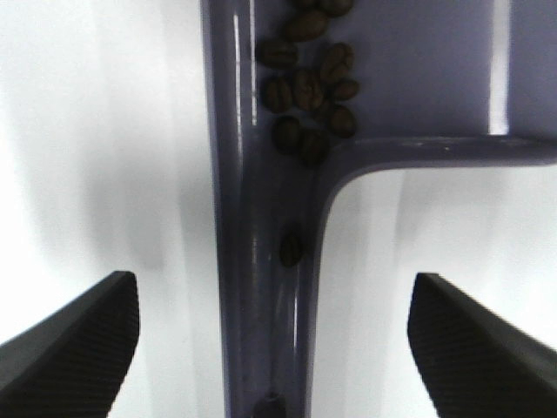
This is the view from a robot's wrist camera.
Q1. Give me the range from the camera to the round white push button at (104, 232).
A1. not in the image

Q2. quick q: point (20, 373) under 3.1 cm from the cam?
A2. nope

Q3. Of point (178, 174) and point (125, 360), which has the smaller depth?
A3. point (125, 360)

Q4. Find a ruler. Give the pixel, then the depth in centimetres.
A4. not in the image

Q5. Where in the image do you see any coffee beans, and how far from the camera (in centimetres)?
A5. (310, 83), 15.0 cm

